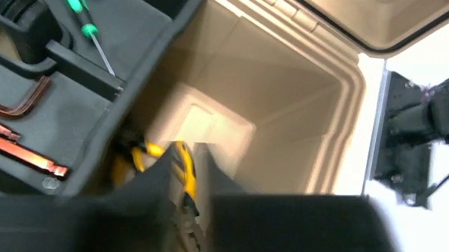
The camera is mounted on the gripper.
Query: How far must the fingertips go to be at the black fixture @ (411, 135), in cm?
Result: From the fingertips, the distance to the black fixture @ (411, 135) comes to 43 centimeters.
